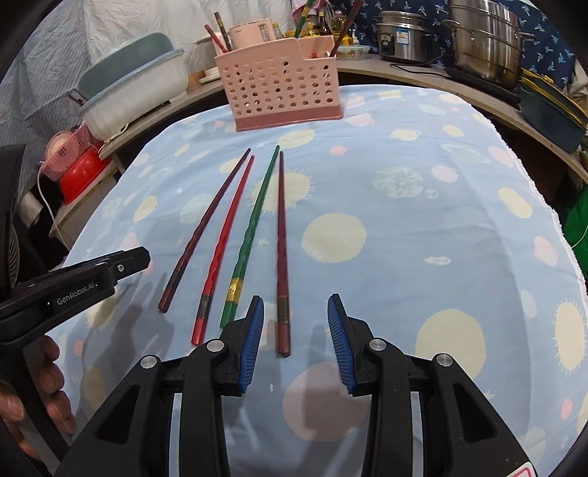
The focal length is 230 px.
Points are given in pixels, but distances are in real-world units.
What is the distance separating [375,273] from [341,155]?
15.5 cm

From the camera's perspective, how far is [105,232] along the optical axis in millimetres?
266

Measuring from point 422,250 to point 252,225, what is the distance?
142 mm

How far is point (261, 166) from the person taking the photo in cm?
26.5

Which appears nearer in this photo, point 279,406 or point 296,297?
point 279,406

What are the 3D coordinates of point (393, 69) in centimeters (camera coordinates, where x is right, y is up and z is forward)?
(32.1, 58.6, 53.0)

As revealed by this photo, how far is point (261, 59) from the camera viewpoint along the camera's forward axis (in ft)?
0.811

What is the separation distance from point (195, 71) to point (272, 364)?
1143 mm

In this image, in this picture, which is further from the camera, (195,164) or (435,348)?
(195,164)

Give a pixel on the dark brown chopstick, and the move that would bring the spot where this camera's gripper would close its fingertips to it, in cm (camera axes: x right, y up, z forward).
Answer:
[281, 250], offset (-1.2, 3.4, 4.9)

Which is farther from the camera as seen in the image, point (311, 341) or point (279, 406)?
point (311, 341)

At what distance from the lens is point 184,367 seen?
0.069 m

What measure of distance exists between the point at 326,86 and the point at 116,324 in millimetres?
405

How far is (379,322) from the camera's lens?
0.128 metres

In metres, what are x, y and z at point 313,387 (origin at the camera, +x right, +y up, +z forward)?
(0.010, -0.080, 0.112)

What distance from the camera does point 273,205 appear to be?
21.6cm

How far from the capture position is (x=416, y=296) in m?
0.131

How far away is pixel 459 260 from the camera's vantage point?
0.447 feet
